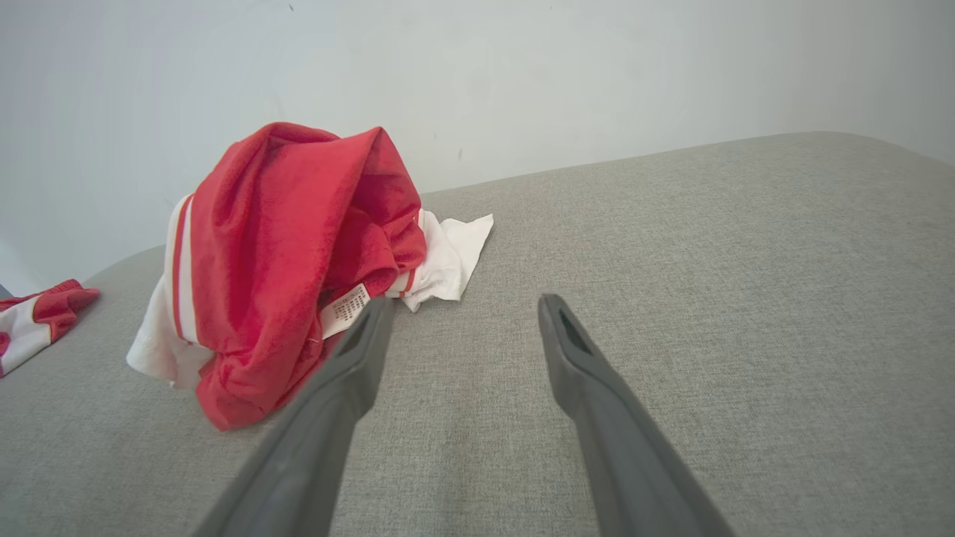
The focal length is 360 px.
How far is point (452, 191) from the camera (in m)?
0.444
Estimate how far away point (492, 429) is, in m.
0.174
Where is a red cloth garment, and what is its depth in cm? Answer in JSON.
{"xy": [293, 228], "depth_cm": 19.8}
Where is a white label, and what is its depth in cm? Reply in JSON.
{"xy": [339, 314], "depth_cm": 21.1}
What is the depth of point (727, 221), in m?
0.255
